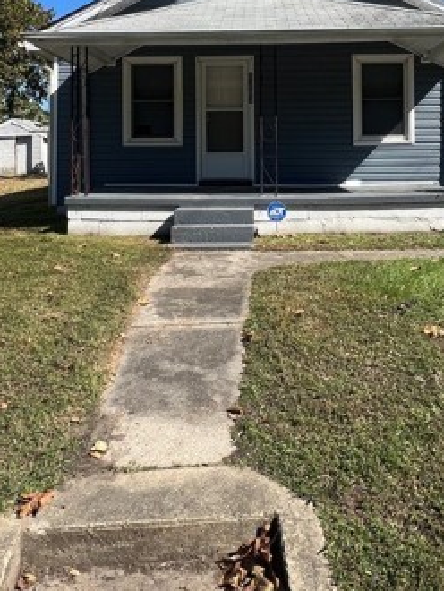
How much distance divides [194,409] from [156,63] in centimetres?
778

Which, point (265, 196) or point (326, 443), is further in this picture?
point (265, 196)

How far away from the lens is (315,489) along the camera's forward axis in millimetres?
3035

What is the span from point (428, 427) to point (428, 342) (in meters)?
1.15

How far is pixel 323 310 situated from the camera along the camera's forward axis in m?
5.30

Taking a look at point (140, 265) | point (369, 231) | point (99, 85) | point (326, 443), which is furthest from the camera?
point (99, 85)

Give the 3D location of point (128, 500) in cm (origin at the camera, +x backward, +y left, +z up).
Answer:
(-299, 39, -81)

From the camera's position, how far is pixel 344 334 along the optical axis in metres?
4.75

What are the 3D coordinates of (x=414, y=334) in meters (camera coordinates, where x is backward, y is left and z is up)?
(-4.68, -1.35, -0.23)

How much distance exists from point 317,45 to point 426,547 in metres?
8.67

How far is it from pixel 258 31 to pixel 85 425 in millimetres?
6297

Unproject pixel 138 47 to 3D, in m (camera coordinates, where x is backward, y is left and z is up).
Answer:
(-9.13, 1.25, 3.69)

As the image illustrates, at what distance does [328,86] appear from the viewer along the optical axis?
33.1 ft

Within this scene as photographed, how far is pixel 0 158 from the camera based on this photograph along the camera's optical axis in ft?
83.3

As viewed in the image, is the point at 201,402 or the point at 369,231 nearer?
the point at 201,402

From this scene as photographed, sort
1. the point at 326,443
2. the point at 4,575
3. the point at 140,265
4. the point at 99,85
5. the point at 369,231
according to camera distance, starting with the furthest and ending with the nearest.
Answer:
the point at 99,85
the point at 369,231
the point at 140,265
the point at 326,443
the point at 4,575

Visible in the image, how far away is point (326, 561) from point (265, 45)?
8549 millimetres

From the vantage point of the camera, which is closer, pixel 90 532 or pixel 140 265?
pixel 90 532

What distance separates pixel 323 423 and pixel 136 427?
0.98 metres

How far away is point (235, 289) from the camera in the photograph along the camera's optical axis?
20.3ft

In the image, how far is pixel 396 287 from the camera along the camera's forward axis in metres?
5.84

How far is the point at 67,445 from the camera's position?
348 cm

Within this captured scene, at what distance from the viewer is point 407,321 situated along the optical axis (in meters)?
4.94
